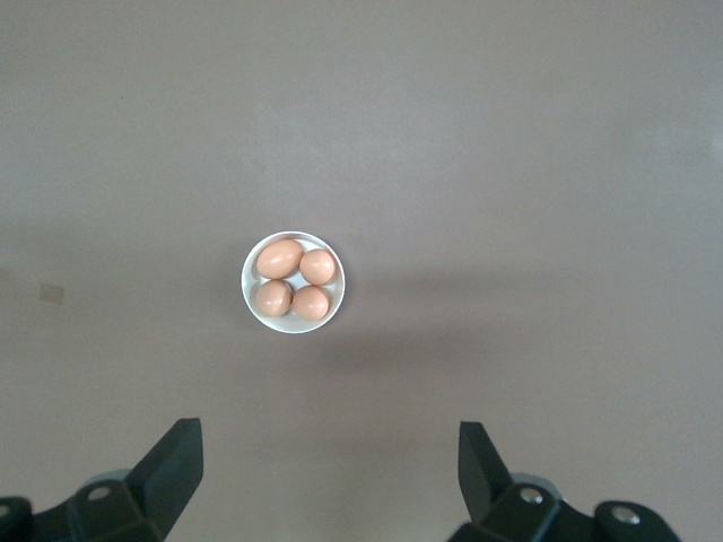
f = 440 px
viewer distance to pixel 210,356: 22.2 inches
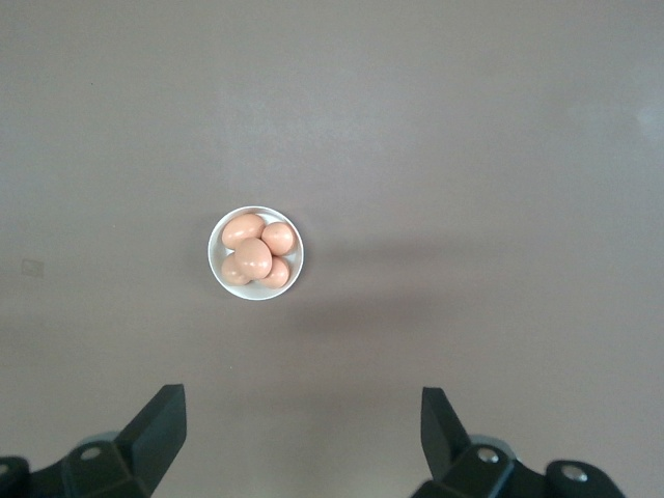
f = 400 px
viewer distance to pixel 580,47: 19.9 inches
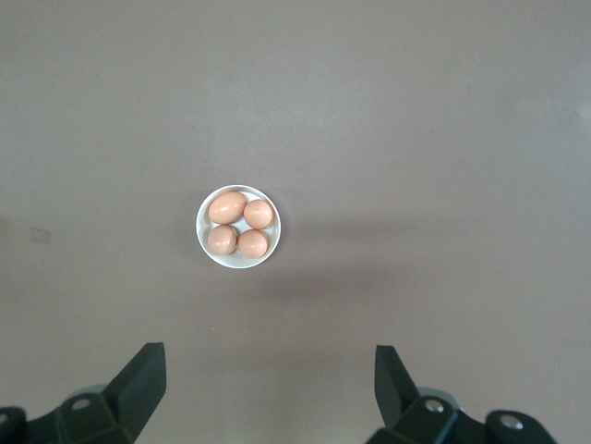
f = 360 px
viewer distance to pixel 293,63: 20.1 inches
